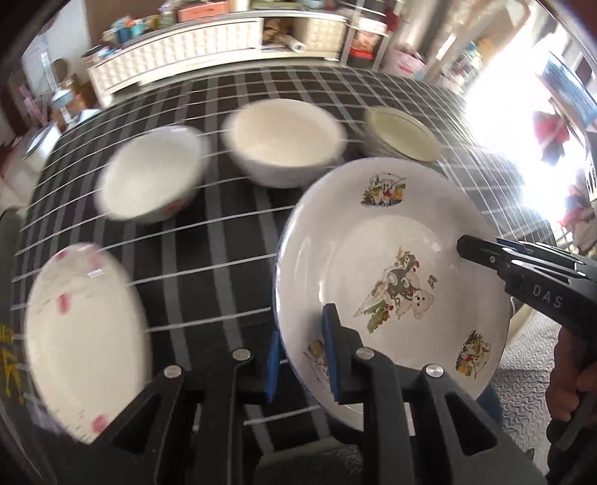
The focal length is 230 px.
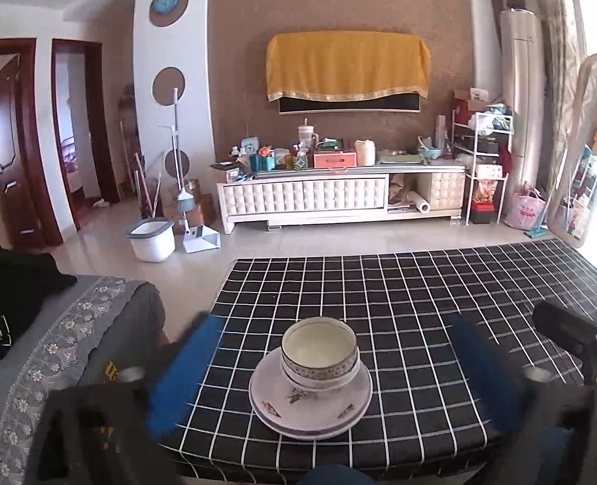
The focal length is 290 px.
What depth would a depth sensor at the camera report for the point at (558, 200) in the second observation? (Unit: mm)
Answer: 1429
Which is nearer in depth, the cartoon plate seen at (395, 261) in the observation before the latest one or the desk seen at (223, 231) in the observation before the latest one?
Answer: cartoon plate
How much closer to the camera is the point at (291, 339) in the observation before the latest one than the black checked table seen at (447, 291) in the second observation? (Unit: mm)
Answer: 466
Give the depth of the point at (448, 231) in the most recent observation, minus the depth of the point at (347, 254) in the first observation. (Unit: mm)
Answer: 1545
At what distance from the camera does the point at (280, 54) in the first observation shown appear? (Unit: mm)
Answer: 1067
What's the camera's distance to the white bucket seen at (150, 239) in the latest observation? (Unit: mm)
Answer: 1536
